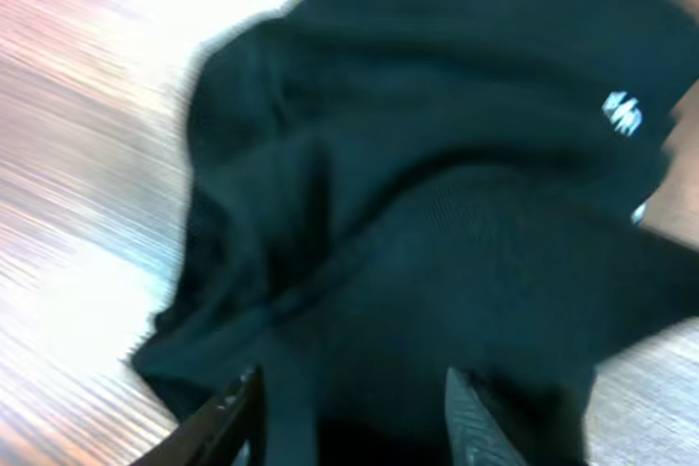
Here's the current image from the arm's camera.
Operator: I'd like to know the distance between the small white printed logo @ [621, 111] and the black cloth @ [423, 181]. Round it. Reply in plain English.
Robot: About 7 centimeters.
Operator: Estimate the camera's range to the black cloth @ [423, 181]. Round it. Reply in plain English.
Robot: The depth is 16 centimeters.
